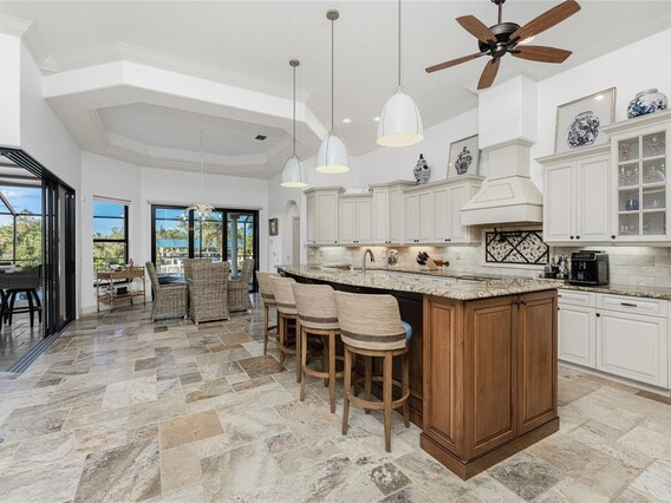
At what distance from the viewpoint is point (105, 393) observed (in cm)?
291

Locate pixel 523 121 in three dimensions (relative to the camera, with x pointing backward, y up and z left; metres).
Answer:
(-4.16, 1.63, -2.35)

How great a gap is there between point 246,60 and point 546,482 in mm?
4623

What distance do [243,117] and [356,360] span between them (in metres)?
3.60

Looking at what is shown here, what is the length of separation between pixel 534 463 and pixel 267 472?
5.22 ft

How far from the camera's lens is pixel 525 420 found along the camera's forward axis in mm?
2160

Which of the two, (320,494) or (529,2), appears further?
(529,2)

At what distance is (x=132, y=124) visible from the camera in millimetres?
5938

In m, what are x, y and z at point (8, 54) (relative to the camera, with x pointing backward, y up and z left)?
(-3.21, 1.90, 3.16)

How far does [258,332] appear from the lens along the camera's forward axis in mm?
4984

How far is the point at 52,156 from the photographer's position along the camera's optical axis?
4359mm

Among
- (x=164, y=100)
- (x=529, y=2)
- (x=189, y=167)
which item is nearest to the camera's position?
(x=529, y=2)

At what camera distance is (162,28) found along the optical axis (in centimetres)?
330

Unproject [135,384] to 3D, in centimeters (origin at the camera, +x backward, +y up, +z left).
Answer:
(-312, -125, 188)

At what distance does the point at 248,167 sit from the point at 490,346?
7.20 metres

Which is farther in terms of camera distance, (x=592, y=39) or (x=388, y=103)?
(x=592, y=39)

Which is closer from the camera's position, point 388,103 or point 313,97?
point 388,103

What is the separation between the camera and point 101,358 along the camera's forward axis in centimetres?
380

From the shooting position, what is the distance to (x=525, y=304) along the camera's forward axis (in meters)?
2.12

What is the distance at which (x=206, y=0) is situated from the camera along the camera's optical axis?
9.55 feet

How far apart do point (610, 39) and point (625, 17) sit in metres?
0.33

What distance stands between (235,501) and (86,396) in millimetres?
2004

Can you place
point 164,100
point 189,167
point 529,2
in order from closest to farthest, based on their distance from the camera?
point 529,2, point 164,100, point 189,167
